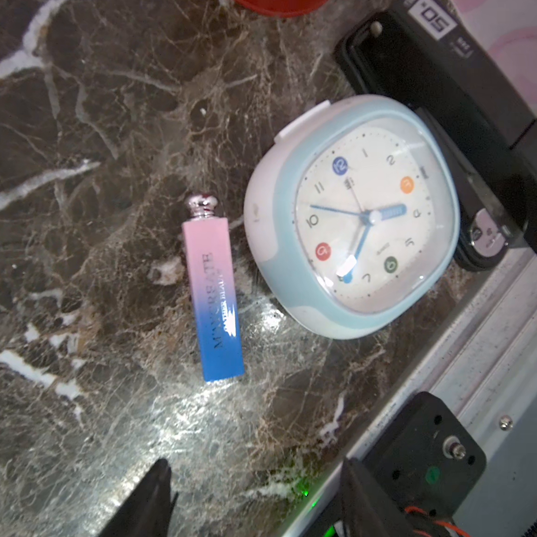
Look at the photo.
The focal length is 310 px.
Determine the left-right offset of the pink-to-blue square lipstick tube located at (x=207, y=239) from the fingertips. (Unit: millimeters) left: 22 mm
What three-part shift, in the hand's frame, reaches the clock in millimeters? right: 45 mm / up: 45 mm / forward: 81 mm
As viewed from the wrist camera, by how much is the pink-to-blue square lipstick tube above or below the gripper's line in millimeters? up: 39 mm
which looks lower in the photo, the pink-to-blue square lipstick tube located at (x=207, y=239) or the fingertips the fingertips
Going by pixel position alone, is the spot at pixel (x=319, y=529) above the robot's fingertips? no
